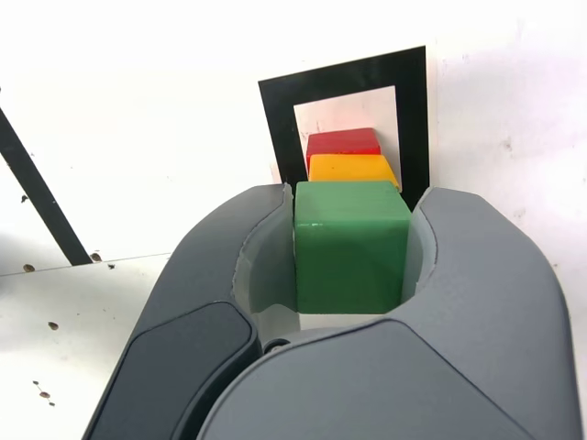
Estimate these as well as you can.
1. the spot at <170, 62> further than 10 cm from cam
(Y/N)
Y
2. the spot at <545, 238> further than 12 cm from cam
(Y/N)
Y
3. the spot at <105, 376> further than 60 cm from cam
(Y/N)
N
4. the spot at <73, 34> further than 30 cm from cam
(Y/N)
N
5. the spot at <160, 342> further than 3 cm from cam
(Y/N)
Y
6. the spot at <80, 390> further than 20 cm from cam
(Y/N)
Y
